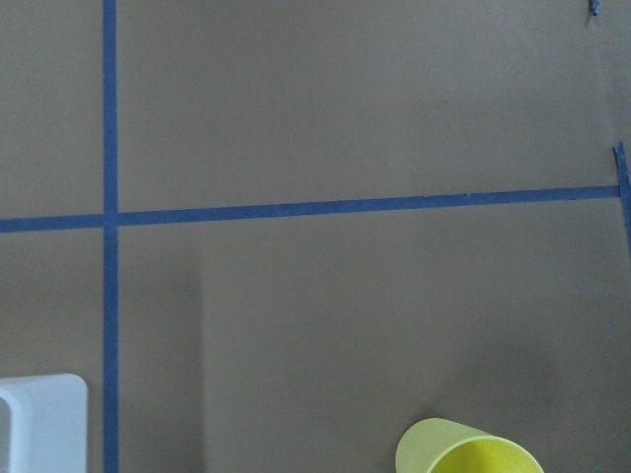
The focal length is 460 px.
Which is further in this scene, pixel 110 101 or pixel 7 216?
pixel 110 101

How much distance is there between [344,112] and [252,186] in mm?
88

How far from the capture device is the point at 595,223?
13.77 inches

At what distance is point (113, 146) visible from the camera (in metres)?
0.323

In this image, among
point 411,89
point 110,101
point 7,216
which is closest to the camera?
point 7,216

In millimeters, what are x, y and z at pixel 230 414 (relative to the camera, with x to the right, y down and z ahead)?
(-56, 115, 302)

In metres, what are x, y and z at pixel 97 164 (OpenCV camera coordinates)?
(-0.150, -0.051, 0.313)

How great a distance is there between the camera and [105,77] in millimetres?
323

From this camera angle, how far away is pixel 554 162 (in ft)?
1.157

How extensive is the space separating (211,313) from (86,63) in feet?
0.646

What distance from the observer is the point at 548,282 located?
340 millimetres

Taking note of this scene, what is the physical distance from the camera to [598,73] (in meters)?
0.367

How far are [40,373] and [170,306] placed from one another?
8.9cm

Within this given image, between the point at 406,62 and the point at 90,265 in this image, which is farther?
the point at 406,62

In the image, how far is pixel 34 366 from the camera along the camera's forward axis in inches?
11.50

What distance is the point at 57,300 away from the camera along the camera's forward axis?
0.298 m

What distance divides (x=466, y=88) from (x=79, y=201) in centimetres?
29.3

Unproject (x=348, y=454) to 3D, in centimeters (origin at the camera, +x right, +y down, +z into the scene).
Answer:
(2.2, 14.5, 30.8)

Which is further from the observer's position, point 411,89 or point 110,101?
point 411,89

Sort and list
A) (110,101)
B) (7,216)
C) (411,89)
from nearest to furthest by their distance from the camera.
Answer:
(7,216) < (110,101) < (411,89)

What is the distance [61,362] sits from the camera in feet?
0.965

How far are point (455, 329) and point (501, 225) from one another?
0.085m

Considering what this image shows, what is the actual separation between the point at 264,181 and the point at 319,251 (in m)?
0.063
